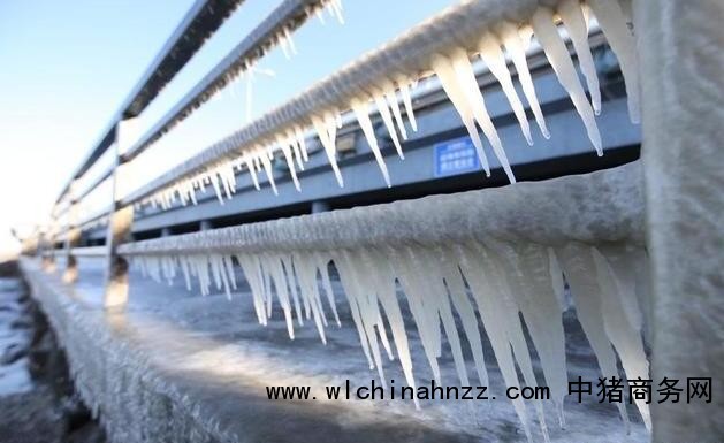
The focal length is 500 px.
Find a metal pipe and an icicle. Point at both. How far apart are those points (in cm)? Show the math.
Metal pipe: pixel (446, 218), depth ~ 69.3 cm
Icicle: pixel (591, 310), depth ~ 62.5 cm
Gap across the image ~ 20.4 cm
Depth gap = 69.3 - 62.5 = 6.8 cm
Total distance = sqrt(gap across the image**2 + depth gap**2) = sqrt(20.4**2 + 6.8**2) = 21.5 cm
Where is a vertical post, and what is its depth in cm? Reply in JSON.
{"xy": [120, 222], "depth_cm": 278.3}
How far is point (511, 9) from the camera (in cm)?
65.6
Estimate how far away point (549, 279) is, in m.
0.645
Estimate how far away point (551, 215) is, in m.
0.585
